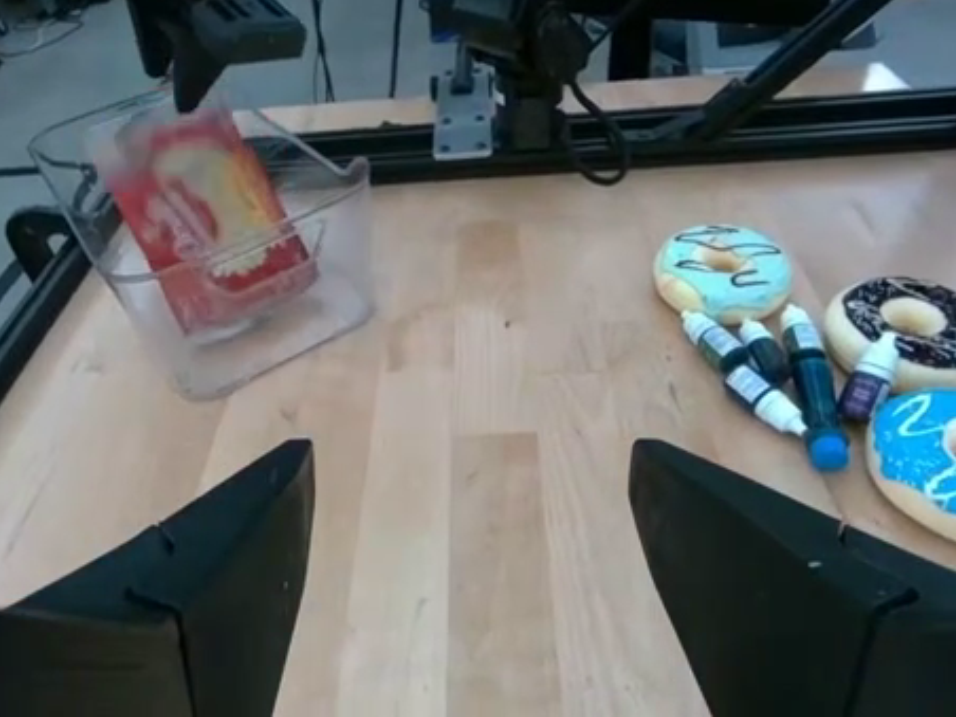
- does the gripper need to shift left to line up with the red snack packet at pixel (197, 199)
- Yes
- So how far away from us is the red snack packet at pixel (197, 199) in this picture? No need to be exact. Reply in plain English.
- Maybe 438 mm.
